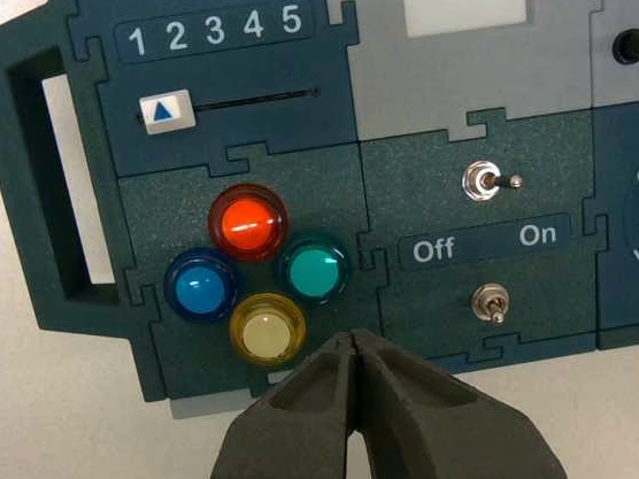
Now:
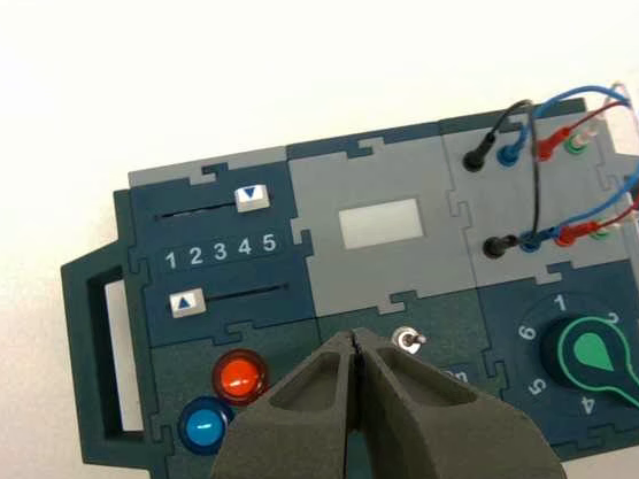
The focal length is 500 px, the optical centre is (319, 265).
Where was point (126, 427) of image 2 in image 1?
[95, 279]
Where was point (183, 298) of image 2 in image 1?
[160, 105]
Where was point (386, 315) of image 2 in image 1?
[459, 142]
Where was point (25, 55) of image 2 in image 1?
out of view
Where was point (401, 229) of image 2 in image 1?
[495, 7]
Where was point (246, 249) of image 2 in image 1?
[255, 29]
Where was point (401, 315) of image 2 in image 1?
[480, 143]
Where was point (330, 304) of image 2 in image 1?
[379, 124]
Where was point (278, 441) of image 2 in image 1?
on the gripper
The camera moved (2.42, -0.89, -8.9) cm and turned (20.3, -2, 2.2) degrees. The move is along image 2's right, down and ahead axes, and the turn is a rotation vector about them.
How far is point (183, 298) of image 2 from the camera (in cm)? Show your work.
Same point in image 1: (160, 105)
Lens distortion: small
Without the rotation = (160, 105) rotated by (-20.3, 2, -2.2) degrees = (183, 293)
Shift in y = 293 - 298 = -5 px, too small to triangulate
Estimated depth ≈ 27.9 cm
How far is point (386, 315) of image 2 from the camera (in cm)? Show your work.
Same point in image 1: (459, 142)
Lens distortion: small
Without the rotation = (459, 142) rotated by (-20.3, 2, -2.2) degrees = (473, 316)
Shift in x = 473 - 386 = 87 px
Pixels from centre = 473 - 319 = 154 px
Depth = (focal length × move right - pixels from centre × move ahead) / shift = (500 × 2.42 - 154 × (-8.9)) / 87 = (1210 - (-1370.6)) / 87 = 2580.6 / 87 = 29.7 cm
